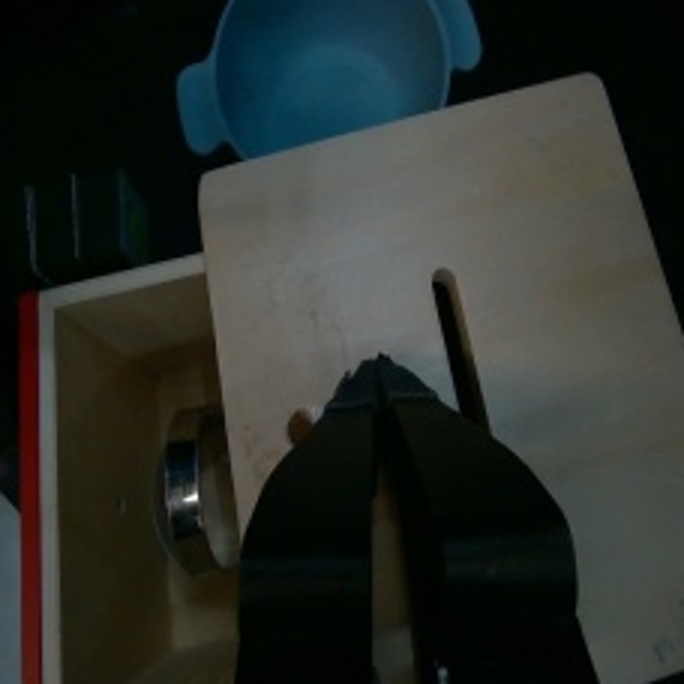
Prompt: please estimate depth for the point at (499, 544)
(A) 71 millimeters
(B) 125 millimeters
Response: (A) 71 millimeters

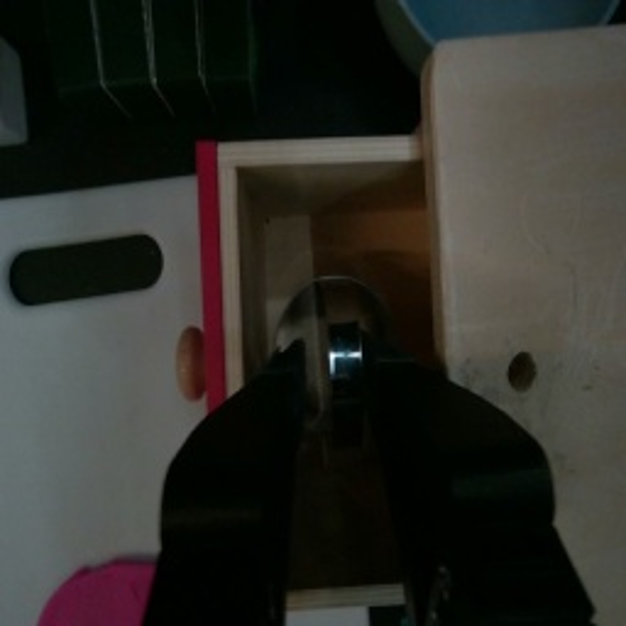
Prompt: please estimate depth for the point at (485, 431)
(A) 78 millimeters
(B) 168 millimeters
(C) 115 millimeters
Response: (A) 78 millimeters

